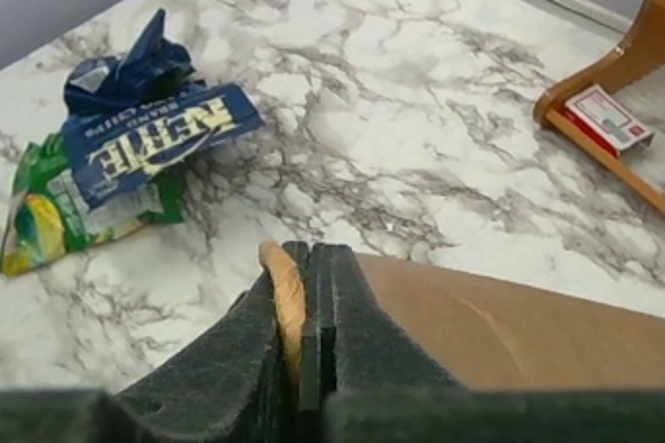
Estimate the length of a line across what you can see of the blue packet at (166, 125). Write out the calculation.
Actual size: about 14.1 cm
Edge pixels: (73, 166), (242, 93)
Apparent size = sqrt((242 - 73)^2 + (166 - 93)^2) = 184 px
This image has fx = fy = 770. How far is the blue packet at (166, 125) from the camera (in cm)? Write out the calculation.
Distance from the camera = focal length * actual size / apparent size = 770 * 14.1 / 184 = 59.0 cm
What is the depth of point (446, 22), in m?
0.78
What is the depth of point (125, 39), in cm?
82.5
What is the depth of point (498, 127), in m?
0.67
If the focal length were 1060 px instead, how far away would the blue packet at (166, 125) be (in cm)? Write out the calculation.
Distance from the camera = focal length * actual size / apparent size = 1060 * 14.1 / 184 = 81.2 cm
